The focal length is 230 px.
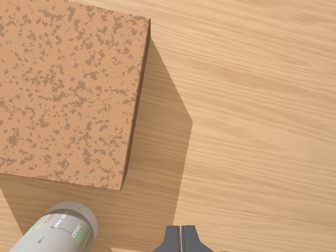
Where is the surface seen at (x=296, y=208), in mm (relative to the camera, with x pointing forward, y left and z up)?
(233, -133, -85)

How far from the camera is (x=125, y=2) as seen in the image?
0.654ft

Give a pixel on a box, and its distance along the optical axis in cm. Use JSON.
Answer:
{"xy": [70, 90], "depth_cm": 16.0}

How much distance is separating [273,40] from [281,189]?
146 mm

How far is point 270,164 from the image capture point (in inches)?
8.89

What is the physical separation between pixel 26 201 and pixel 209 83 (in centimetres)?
20.4

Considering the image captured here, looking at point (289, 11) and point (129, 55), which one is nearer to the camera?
point (129, 55)

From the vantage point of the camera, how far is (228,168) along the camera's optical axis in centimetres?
22.3

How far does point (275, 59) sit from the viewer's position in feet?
0.70

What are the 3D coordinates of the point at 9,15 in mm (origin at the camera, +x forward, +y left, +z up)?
(152, 106, 74)

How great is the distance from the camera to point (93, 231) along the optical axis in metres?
0.20

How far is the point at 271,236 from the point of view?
235 millimetres

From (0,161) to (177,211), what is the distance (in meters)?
0.15

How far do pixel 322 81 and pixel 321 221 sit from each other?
0.475 ft

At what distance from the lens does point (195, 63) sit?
0.21 meters

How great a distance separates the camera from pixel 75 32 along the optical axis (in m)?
0.16

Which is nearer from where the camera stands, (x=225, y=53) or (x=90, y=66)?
(x=90, y=66)
